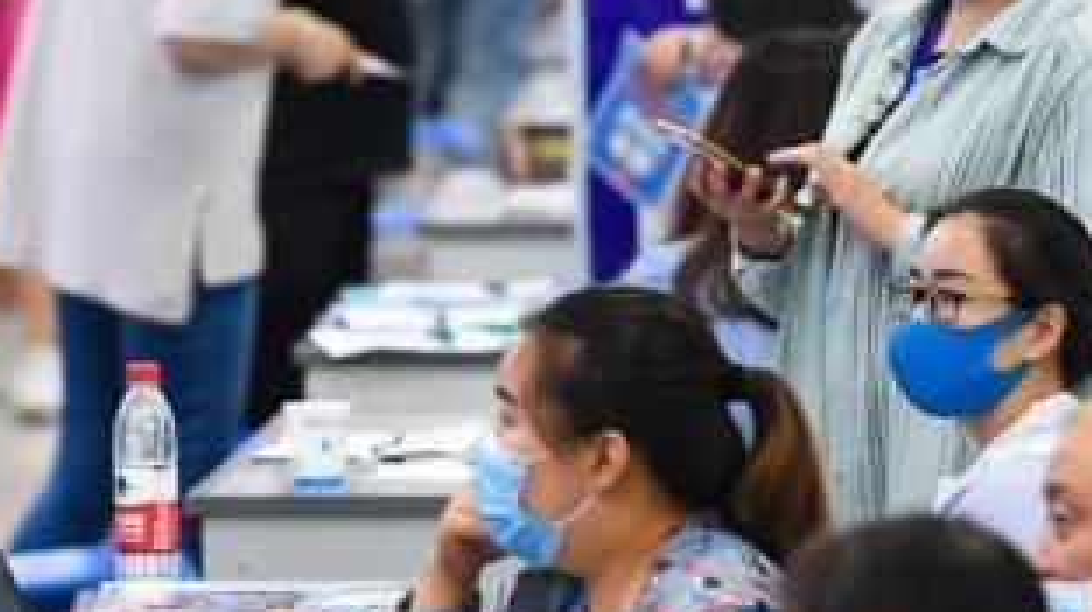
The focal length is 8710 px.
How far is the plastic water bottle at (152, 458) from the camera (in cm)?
979.2
